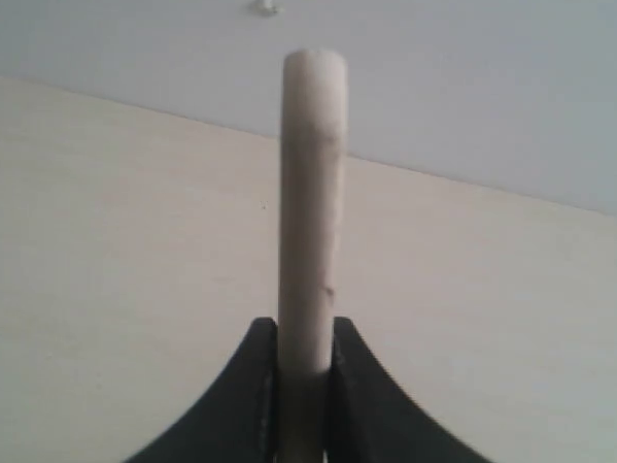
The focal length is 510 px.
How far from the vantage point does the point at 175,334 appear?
318mm

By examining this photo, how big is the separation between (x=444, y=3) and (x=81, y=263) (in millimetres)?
360

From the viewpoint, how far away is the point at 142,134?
475 millimetres

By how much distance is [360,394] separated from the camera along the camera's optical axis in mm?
85

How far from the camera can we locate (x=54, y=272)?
33.1cm

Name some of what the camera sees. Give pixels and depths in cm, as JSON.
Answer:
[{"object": "brush", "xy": [311, 193], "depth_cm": 7.9}]

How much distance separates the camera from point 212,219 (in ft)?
1.339

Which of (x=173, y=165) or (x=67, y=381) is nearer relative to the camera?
(x=67, y=381)

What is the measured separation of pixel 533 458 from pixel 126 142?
398 mm

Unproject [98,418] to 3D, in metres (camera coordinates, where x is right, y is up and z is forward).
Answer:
(-0.109, -0.097, 0.268)

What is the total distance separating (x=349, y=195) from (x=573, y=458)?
0.878ft

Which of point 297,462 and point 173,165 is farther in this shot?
point 173,165

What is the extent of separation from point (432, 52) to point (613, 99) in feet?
0.605

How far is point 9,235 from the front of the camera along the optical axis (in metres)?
0.345

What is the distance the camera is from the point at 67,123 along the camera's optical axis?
46.0 cm

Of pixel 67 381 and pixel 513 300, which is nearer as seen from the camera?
pixel 67 381

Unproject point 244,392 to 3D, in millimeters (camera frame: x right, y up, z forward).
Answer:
(-11, -26, 85)

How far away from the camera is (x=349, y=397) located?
0.277 ft
